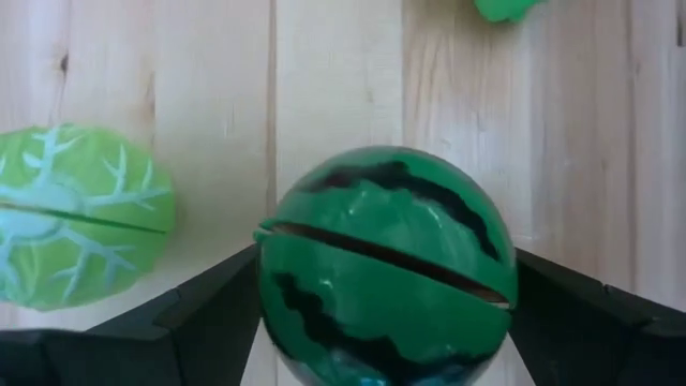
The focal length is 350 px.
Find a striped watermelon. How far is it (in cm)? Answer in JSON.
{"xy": [383, 267], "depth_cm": 6.5}
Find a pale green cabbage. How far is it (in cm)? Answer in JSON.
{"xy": [74, 214], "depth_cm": 8.0}
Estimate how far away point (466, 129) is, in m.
0.116
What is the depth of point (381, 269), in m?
0.065
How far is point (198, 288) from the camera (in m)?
0.074
